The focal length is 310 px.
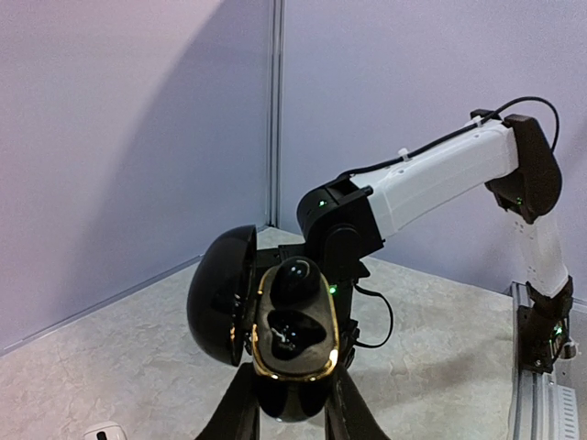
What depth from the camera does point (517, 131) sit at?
0.253 metres

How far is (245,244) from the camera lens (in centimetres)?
9.0

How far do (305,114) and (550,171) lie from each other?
68.8 cm

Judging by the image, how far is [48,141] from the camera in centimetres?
41.3

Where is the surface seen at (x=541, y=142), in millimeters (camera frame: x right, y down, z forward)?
(263, -77, 249)

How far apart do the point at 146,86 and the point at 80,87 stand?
0.471 ft

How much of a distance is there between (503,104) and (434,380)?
58.4 cm

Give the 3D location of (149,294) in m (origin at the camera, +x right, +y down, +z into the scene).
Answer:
(-0.291, 0.164, 0.587)

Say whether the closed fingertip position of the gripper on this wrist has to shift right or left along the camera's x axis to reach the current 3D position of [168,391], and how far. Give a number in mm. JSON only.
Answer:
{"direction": "left", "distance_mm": 173}

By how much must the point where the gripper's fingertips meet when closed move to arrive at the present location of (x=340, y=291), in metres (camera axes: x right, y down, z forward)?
(0.048, 0.021, 0.204)

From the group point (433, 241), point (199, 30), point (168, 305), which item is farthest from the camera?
point (433, 241)

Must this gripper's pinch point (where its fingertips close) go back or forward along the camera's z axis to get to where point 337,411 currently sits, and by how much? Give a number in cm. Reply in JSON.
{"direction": "back", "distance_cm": 2.4}

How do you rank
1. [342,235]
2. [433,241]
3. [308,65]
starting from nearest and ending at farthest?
[342,235] → [433,241] → [308,65]

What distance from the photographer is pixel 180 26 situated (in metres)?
0.567

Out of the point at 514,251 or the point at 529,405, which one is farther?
the point at 514,251

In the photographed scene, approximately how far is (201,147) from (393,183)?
21.99 inches

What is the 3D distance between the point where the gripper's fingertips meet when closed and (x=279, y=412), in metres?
0.022

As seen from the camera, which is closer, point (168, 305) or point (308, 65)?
point (168, 305)

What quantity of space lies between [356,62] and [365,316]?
0.608m

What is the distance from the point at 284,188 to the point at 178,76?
481 mm

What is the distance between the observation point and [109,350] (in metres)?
0.426

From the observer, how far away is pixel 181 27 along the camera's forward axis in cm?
57.2

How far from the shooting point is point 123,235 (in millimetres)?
587

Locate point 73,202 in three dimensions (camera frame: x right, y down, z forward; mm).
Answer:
(-399, -24, 480)

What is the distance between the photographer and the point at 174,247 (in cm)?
71.3

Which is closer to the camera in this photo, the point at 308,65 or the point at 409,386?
the point at 409,386

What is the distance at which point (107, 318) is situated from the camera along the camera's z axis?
500mm
